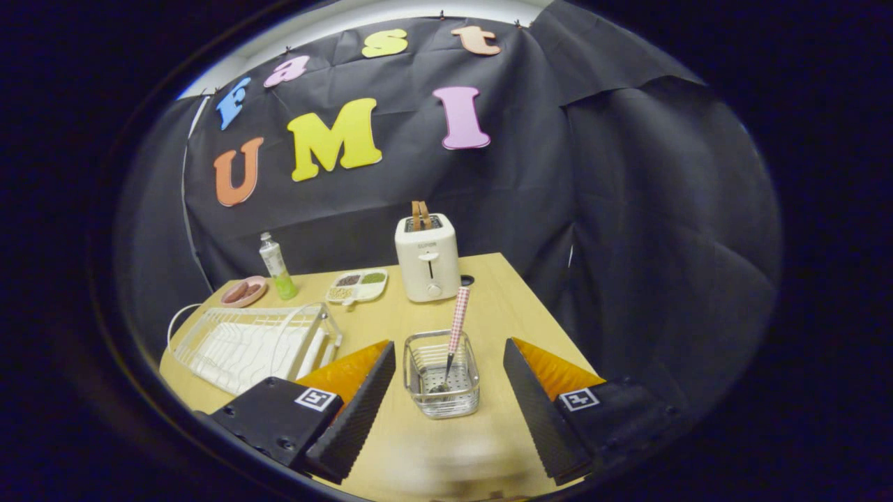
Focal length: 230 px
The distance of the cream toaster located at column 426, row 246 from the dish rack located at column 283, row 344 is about 0.380 m.
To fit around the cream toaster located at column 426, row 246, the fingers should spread 0.117 m.
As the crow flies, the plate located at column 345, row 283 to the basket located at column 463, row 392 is 0.490 m.
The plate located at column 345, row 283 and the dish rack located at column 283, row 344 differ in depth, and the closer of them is the dish rack.
